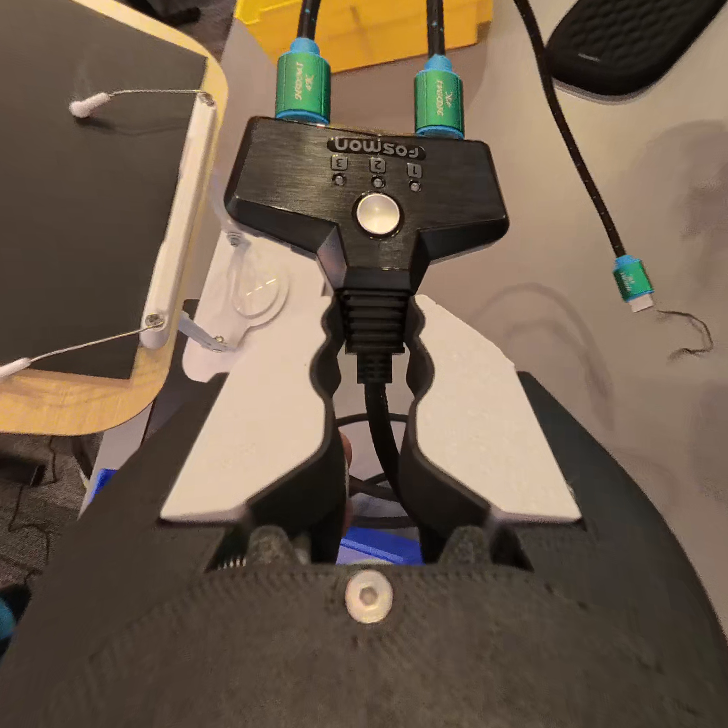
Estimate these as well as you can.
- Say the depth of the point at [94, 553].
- 2.4 in
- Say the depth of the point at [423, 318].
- 4.4 in
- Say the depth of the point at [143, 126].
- 11.2 in
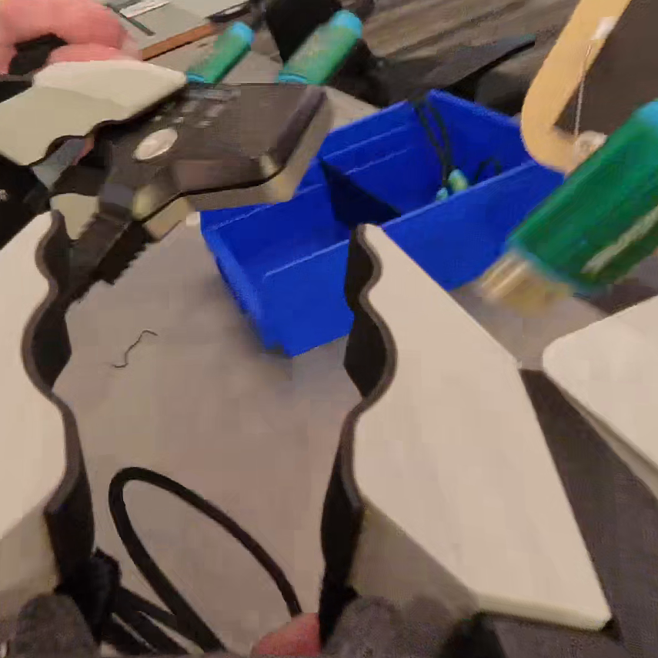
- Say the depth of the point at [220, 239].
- 25.3 in
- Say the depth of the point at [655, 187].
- 3.9 in
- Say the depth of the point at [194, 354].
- 23.1 in
